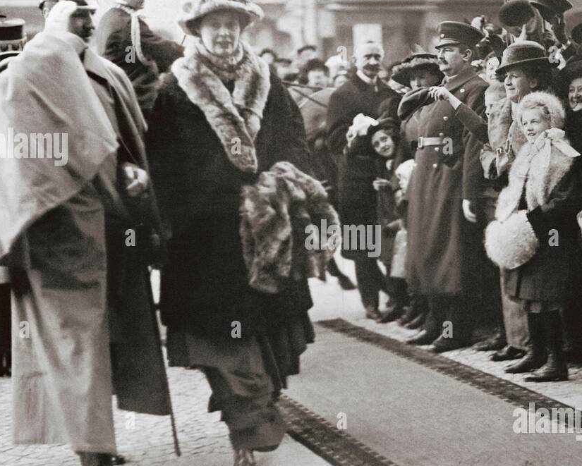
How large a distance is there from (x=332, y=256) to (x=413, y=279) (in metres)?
0.61

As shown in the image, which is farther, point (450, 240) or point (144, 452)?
point (450, 240)

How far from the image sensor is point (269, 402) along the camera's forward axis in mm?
4179

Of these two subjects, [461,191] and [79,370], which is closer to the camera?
[79,370]

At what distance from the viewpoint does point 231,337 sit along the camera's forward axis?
4.15 metres

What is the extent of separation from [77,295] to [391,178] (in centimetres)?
163

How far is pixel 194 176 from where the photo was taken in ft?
13.4

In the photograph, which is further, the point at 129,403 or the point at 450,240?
the point at 450,240

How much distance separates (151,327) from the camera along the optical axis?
4064mm

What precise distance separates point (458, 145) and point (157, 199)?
150 cm

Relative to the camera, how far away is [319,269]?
4.24 m

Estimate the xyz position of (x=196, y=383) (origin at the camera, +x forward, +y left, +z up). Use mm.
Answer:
(4216, 379, -606)

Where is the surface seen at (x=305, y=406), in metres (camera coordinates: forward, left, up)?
(4.38, -0.06, -0.73)

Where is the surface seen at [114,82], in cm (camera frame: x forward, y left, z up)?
(397, 66, 56)

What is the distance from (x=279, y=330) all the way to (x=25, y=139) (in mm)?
1246

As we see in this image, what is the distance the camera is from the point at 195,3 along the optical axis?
13.3ft

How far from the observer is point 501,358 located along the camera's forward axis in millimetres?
4583

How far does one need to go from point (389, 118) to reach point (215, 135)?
1066 millimetres

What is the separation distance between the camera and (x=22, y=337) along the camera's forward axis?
13.0ft

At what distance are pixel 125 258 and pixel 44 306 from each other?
0.35 m

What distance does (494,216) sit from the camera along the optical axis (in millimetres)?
4708
